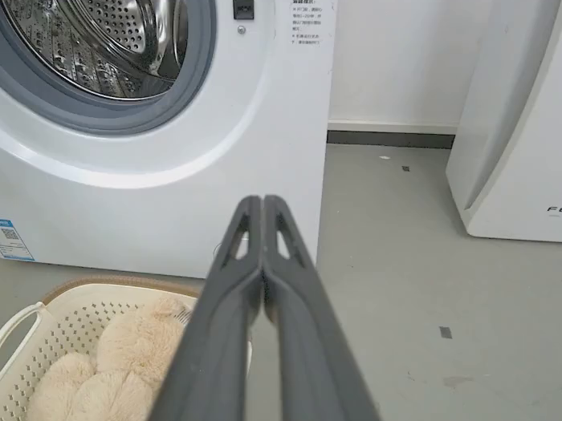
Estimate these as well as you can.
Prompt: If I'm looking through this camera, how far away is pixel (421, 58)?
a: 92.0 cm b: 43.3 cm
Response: a: 92.0 cm

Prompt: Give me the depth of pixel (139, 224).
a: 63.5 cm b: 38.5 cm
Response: a: 63.5 cm

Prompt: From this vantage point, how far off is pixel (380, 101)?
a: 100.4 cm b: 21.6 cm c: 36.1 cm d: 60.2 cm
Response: a: 100.4 cm

